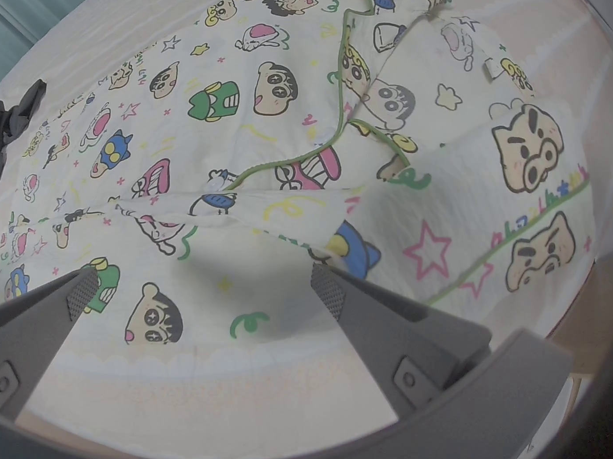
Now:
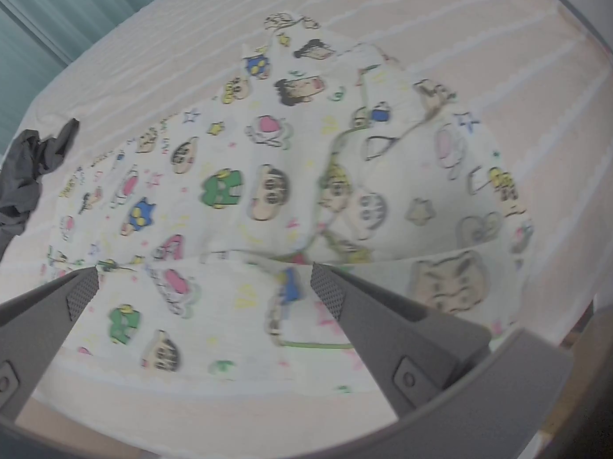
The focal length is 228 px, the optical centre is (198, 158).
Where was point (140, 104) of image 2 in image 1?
[113, 50]
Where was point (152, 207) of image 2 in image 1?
[128, 138]
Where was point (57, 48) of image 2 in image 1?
[26, 29]
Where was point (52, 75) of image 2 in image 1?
[19, 56]
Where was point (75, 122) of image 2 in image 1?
[41, 84]
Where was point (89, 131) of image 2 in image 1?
[56, 88]
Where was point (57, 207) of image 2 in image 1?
[20, 169]
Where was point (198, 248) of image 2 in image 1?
[191, 167]
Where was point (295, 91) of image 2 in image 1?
[286, 5]
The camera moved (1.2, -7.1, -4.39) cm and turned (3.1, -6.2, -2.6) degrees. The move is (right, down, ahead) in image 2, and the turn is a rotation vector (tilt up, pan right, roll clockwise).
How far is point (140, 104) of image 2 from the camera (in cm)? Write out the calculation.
In image 1: (113, 50)
Lens distortion: too large to triangulate
Depth ≈ 43.6 cm
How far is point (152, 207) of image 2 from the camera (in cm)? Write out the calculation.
In image 1: (128, 138)
Lens distortion: small
Corrected for the turn = (128, 138) rotated by (-3.1, 6.2, 2.6) degrees = (155, 148)
Parallax in y = 148 − 207 = -59 px
Pixels from centre = 148 − 158 = -10 px
Depth = (focal length × move down − pixels from centre × move ahead) / parallax = (228 × (-7.1) − (-10) × (-4.39)) / (-59) = (-1618.8 − 43.9) / (-59) = -1662.7 / (-59) = 28.2 cm
